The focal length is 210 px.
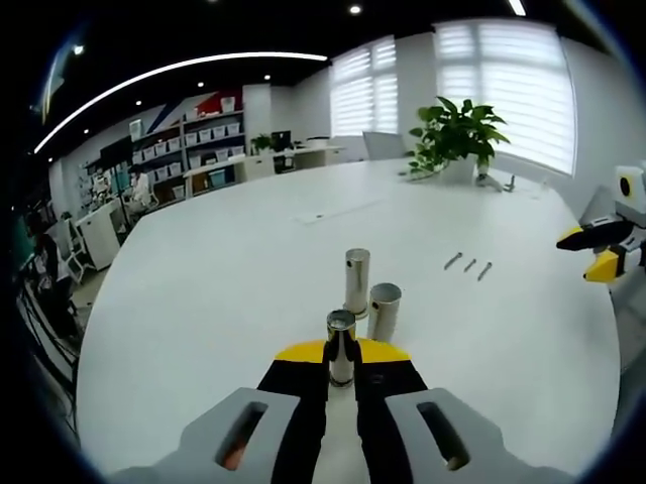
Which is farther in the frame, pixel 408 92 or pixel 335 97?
pixel 335 97

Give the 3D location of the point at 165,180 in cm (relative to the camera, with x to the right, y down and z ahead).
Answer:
(-387.3, -148.5, 349.1)

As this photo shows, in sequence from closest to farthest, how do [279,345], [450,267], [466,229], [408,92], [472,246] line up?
[279,345] → [450,267] → [472,246] → [466,229] → [408,92]

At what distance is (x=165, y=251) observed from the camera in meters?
0.33

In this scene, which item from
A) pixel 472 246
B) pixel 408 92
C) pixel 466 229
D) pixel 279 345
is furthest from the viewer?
pixel 408 92

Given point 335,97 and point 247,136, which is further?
point 247,136

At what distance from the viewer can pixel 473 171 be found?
74.0cm

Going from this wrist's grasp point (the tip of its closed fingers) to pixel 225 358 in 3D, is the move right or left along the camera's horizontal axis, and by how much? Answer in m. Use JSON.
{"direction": "left", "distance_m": 0.101}

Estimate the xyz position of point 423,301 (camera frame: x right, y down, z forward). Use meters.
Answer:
(0.091, 0.058, 0.206)

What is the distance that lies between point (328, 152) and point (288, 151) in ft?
2.06

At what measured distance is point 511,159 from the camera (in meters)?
1.56

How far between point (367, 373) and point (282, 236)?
12.15 inches

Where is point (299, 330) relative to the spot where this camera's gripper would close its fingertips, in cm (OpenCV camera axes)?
(-3.8, 1.8, 6.8)

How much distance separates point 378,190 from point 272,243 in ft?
1.26

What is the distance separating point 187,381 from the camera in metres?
0.12

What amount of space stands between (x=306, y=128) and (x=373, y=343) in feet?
18.00

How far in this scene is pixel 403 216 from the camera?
1.356ft

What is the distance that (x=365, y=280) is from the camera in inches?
7.08

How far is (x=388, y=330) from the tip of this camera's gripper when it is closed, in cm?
3.9

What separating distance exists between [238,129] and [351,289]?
534.0cm

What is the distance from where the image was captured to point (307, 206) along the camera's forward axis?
49.1cm

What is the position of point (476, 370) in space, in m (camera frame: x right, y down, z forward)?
(0.115, 0.102, 0.126)

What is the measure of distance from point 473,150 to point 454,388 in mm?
809

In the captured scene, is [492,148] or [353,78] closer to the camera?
[492,148]

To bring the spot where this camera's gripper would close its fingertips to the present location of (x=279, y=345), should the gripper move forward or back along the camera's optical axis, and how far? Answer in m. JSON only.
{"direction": "forward", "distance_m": 0.052}

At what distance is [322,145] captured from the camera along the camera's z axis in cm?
340.8

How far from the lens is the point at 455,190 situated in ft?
2.08
